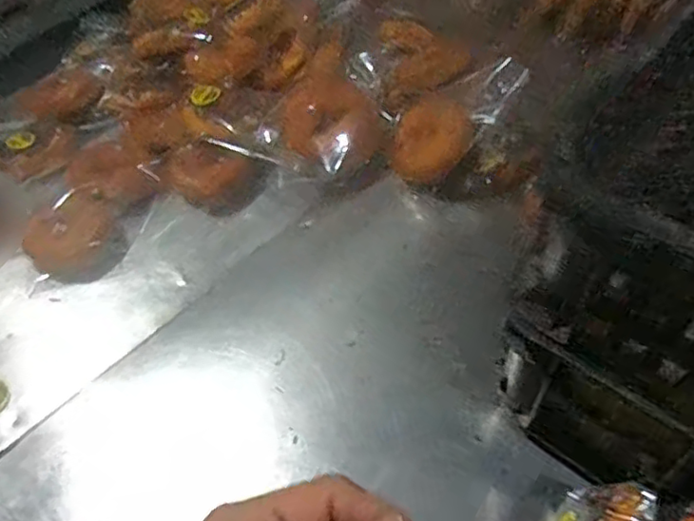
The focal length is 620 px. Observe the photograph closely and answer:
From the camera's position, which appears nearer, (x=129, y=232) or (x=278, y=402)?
(x=278, y=402)

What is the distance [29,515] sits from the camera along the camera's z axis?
1.664 ft

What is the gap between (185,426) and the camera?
1.822 feet

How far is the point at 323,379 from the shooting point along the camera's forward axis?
58.0 centimetres

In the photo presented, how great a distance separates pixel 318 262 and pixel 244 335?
11.4 centimetres

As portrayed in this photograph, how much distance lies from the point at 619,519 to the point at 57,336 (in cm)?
51.8

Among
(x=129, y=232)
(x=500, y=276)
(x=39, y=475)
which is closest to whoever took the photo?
(x=39, y=475)

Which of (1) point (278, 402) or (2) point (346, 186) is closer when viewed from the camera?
(1) point (278, 402)

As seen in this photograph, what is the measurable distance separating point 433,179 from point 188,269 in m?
0.288

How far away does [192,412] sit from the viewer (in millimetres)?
563

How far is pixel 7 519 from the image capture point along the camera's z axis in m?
0.505

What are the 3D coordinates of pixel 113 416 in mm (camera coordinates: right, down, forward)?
(-212, 142, 562)

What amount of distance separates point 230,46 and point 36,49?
0.442 meters

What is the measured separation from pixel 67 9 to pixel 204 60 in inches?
16.63

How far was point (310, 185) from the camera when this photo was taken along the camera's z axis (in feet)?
2.375

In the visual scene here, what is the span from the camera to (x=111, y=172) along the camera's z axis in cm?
71.1

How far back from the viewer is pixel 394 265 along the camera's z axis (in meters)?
0.652

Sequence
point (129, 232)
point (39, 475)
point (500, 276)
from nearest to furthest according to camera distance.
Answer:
point (39, 475) → point (500, 276) → point (129, 232)

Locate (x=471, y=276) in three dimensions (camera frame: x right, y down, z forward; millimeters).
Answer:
(123, 16, 614)

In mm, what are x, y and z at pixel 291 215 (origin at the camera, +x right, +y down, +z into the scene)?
(-65, -53, 721)

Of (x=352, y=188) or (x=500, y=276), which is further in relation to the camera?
(x=352, y=188)

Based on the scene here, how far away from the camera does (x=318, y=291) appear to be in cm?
63.8

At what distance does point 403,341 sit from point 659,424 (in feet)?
0.736
